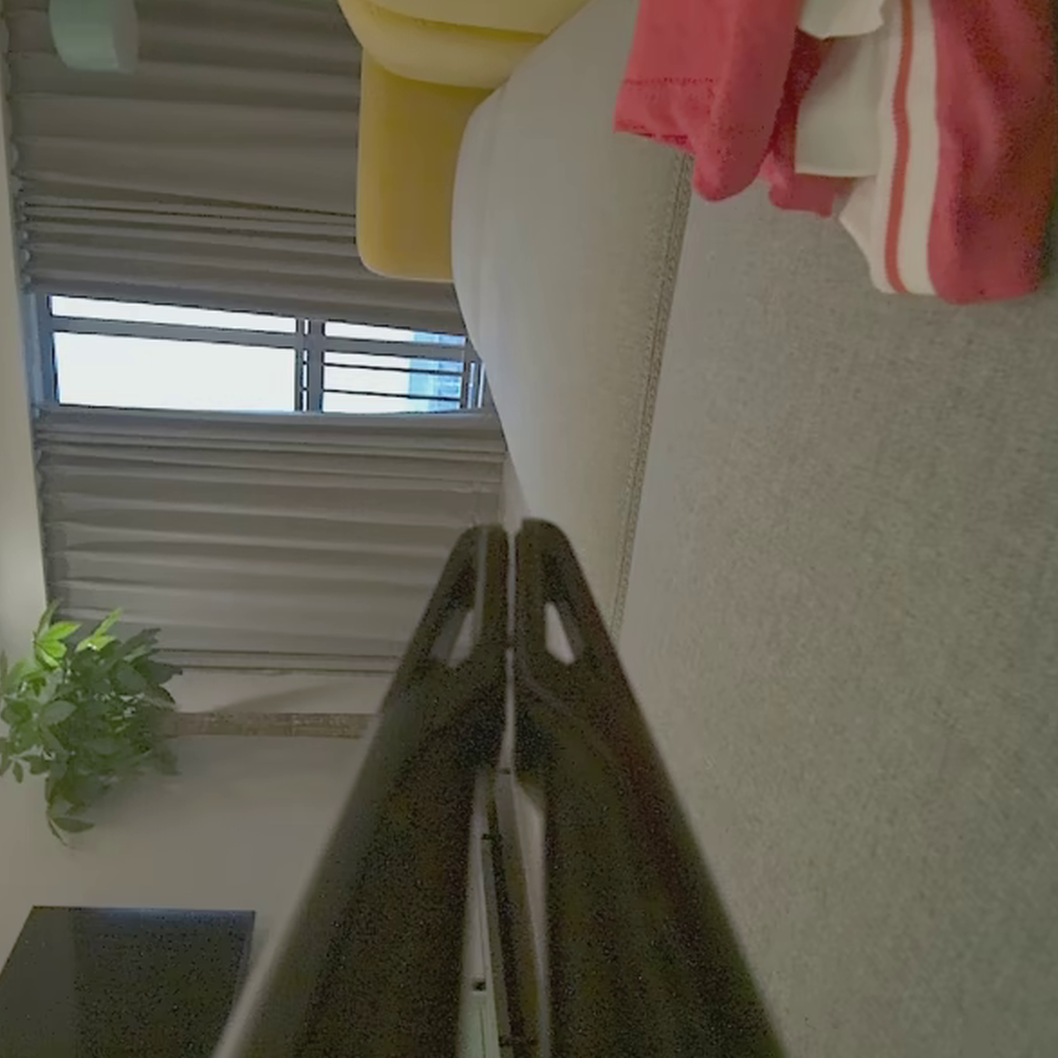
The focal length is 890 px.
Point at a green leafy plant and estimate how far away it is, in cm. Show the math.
Position in the image: (78, 699)
Endpoints: (81, 830), (88, 635)
Size in pixels = √((88 − 81)² + (830 − 635)²) = 195 px
True size ≈ 72.7 cm
Distance = focal length × true size ÷ size in pixels = 890 × 72.7 ÷ 195 = 331.8 cm
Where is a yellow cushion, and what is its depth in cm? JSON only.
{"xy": [416, 112], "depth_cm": 260.1}
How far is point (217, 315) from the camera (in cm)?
378.5
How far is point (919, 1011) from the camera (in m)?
0.182
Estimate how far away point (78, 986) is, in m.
2.600
